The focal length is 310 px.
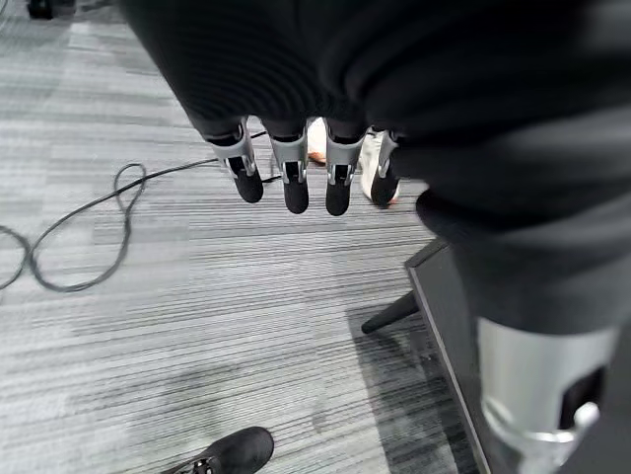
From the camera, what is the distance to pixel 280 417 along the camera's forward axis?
19.72 inches

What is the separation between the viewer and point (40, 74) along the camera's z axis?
64.8cm

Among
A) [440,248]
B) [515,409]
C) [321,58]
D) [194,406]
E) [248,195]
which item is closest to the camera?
[321,58]

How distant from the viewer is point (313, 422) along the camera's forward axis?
1.682 ft

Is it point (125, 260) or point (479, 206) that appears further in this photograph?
point (125, 260)

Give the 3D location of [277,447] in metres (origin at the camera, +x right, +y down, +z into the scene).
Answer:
(-0.070, 0.302, 0.481)

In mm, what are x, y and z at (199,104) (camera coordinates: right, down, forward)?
(-33, -41, 82)

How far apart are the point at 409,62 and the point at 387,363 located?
609mm

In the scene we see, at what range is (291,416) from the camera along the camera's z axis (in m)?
0.507

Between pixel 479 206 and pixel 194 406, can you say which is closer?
pixel 479 206

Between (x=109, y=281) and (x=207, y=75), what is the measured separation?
22.08 inches

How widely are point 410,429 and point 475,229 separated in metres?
0.606

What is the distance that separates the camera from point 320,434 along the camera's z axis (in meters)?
0.508

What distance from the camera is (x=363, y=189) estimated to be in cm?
76.6

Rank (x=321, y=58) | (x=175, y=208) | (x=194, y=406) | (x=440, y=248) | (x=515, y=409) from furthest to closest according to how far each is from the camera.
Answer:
(x=175, y=208) > (x=194, y=406) > (x=440, y=248) > (x=515, y=409) > (x=321, y=58)

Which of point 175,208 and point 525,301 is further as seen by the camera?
point 175,208

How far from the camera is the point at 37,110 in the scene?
24.13 inches

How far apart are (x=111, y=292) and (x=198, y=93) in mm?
546

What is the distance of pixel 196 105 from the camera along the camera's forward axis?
8.3 cm

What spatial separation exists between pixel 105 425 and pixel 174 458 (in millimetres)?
110

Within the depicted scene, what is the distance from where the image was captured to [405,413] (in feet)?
1.865

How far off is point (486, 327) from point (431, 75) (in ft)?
0.203

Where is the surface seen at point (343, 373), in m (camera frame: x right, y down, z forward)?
(0.040, 0.218, 0.565)
